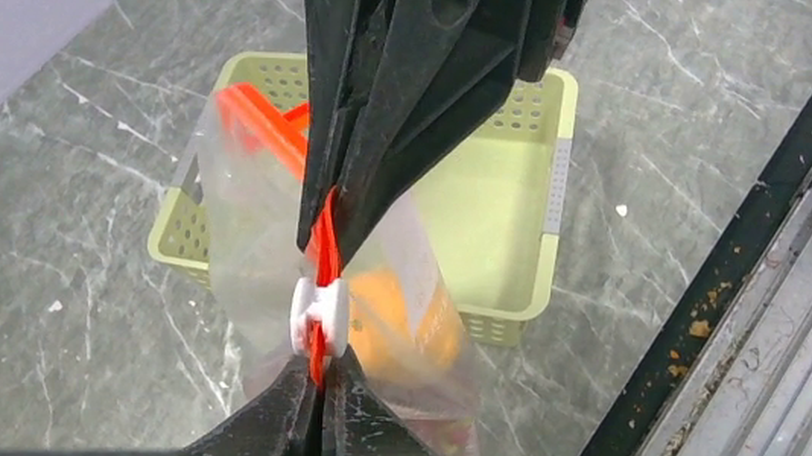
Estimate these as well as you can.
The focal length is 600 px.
[request] side-to-side offset of the red zipper at (323, 257) from fingertips
[cm]
[reply] left 0.9
[request] Estimate the distance from the camera to the red zipper at (323, 257). [cm] Leave out the unit.
[reply] 15.0
